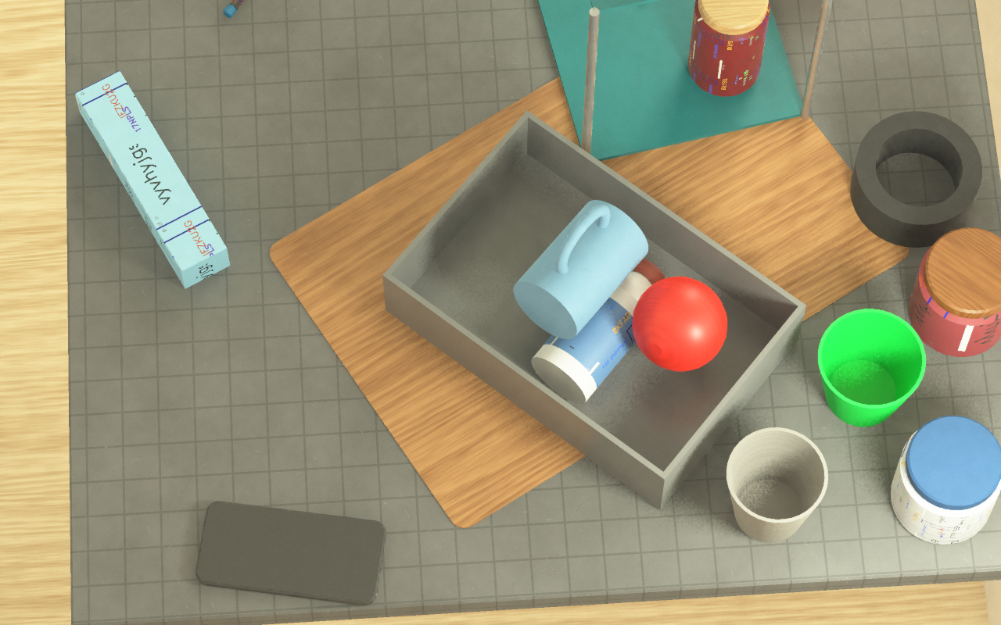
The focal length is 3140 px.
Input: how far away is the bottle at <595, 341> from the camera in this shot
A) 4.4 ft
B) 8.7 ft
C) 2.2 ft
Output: B) 8.7 ft
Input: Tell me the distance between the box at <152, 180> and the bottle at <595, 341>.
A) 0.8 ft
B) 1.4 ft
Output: B) 1.4 ft
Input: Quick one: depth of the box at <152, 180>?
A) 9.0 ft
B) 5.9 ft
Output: A) 9.0 ft
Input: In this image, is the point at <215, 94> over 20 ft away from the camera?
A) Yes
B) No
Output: B) No
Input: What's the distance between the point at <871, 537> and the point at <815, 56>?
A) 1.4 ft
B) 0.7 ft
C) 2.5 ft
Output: A) 1.4 ft
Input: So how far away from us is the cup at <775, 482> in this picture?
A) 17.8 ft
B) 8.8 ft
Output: B) 8.8 ft
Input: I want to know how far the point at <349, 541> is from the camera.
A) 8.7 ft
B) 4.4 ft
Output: A) 8.7 ft
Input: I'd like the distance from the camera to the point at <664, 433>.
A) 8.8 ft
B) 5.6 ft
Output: A) 8.8 ft
